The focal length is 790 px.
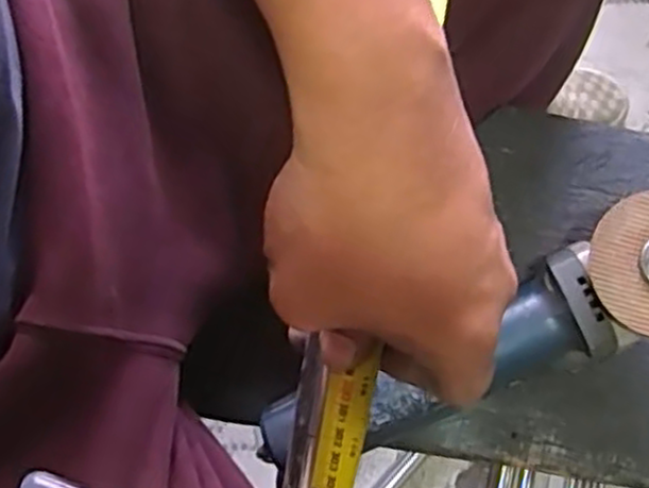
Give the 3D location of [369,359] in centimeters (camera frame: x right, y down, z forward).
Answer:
(1.8, 4.8, 32.4)

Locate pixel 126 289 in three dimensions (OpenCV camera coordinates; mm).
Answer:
(-94, 22, 391)

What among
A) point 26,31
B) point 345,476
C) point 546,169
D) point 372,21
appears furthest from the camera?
point 546,169

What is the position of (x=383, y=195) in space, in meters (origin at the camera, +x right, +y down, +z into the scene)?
(0.019, -0.015, 0.250)

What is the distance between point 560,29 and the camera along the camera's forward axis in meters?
0.523

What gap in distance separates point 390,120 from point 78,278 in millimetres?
175

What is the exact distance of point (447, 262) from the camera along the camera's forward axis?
0.262 m

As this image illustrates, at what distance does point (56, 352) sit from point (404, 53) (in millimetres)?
206

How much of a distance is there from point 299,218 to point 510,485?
70.2 cm

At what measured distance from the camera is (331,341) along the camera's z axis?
1.061 feet

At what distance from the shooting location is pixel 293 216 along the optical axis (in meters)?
0.264

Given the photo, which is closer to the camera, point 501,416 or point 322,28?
point 322,28

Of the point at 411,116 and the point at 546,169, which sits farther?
the point at 546,169

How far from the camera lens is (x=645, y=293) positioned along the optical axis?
0.436 m

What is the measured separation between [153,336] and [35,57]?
138 millimetres

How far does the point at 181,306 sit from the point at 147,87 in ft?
0.363

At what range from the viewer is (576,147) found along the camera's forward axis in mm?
553

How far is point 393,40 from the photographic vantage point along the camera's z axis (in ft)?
0.786

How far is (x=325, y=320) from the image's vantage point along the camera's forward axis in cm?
27.6

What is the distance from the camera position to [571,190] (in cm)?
54.6

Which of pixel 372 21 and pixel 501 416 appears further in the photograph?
pixel 501 416

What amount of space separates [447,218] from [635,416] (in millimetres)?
319

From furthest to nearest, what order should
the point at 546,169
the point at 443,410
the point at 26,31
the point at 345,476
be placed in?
the point at 546,169 > the point at 443,410 > the point at 26,31 > the point at 345,476
